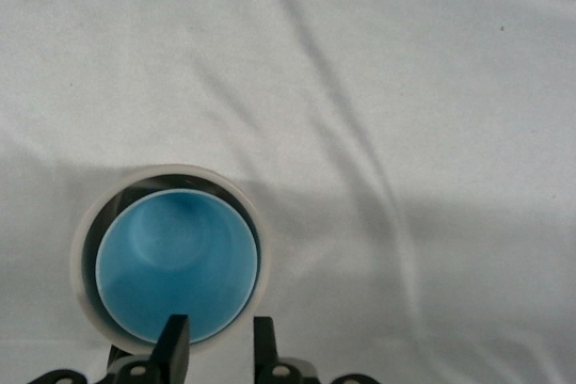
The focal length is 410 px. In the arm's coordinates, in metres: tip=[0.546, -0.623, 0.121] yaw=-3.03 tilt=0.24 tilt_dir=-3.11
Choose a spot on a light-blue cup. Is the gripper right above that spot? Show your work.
Light-blue cup: at (171, 243)
Going straight down, the gripper lands at: (195, 285)
Offset right in the image ~ -0.012 m
Offset up in the image ~ 0.020 m
Image right, in the arm's axes = (cos(yaw), sin(yaw)) = (cos(-3.03), sin(-3.03)) = (-0.994, -0.111)
Image up, in the arm's axes = (-sin(yaw), cos(yaw)) = (0.111, -0.994)
Move = offset right * image right + offset up * image up = -0.012 * (-0.994, -0.111) + 0.020 * (0.111, -0.994) = (0.014, -0.019) m
Goal = tip + move = (0.546, -0.623) + (0.014, -0.019) = (0.560, -0.642) m
Length of the move = sqrt(0.014**2 + (-0.019)**2) = 0.024 m
Lined up (within 0.02 m)? 0.024 >= 0.02, so no
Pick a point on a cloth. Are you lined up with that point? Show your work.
Cloth: at (384, 86)
Going straight down, the gripper lands at: (195, 285)
Offset right in the image ~ 0.147 m
Offset up in the image ~ 0.123 m
Image right, in the arm's axes = (cos(yaw), sin(yaw)) = (cos(-3.03), sin(-3.03)) = (-0.994, -0.111)
Image up, in the arm's axes = (-sin(yaw), cos(yaw)) = (0.111, -0.994)
Move = offset right * image right + offset up * image up = 0.147 * (-0.994, -0.111) + 0.123 * (0.111, -0.994) = (-0.132, -0.139) m
Goal = tip + move = (0.546, -0.623) + (-0.132, -0.139) = (0.414, -0.762) m
Length of the move = sqrt((-0.132)**2 + (-0.139)**2) = 0.192 m
Lined up (within 0.02 m)? 0.192 >= 0.02, so no
